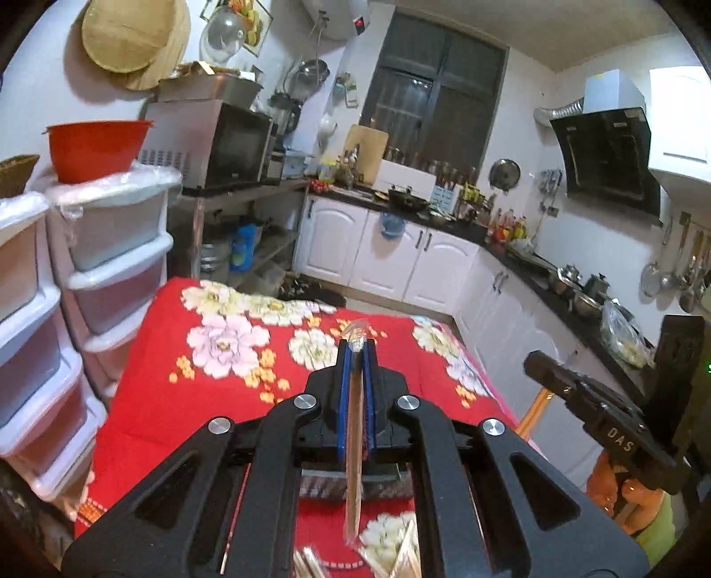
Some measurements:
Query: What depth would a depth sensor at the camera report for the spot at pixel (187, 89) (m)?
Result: 0.54 meters
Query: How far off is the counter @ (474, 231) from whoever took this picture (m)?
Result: 1.92 meters
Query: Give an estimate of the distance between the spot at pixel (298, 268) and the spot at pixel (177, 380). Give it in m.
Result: 1.62 meters
